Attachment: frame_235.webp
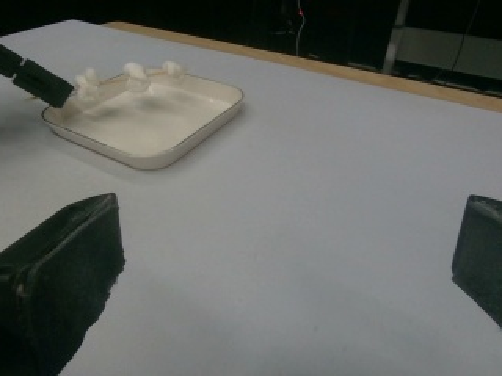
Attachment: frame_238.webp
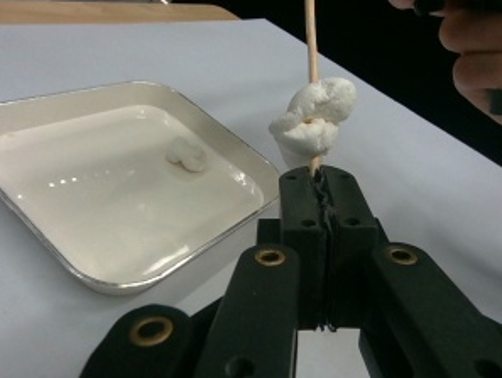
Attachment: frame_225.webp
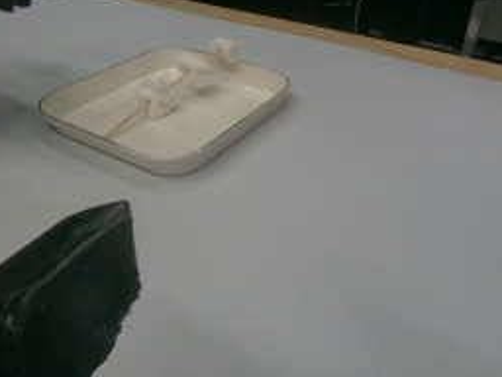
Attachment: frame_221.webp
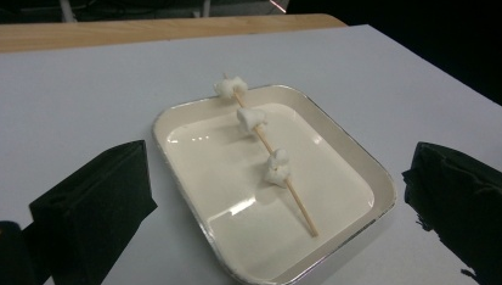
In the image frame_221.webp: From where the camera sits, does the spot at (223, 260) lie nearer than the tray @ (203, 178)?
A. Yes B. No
A.
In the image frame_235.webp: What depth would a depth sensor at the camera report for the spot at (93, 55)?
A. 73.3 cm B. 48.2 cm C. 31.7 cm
B.
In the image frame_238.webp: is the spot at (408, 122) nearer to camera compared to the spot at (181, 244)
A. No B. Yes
A.
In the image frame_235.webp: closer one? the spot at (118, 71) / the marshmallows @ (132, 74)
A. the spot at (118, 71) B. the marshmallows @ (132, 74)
B.
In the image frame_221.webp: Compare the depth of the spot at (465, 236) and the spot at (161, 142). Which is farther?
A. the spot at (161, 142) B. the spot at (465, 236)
A.
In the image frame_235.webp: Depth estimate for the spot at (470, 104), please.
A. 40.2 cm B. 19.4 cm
A.
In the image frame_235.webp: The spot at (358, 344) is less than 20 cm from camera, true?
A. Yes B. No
A.
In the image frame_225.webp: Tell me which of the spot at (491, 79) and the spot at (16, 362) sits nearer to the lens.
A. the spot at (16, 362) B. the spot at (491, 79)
A.
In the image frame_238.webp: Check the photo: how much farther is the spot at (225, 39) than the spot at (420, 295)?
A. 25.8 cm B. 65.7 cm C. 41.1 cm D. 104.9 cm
C.
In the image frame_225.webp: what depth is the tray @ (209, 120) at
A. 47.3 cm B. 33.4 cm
B.
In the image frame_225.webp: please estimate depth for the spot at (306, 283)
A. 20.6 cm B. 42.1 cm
A.
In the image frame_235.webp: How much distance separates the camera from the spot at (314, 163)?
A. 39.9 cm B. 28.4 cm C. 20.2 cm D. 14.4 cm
B.
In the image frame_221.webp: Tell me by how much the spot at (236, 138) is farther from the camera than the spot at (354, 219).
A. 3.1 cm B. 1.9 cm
A.
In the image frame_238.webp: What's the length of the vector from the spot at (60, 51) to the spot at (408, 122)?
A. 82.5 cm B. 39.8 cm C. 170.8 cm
B.
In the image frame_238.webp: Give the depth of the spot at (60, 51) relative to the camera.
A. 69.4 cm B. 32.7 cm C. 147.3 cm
B.
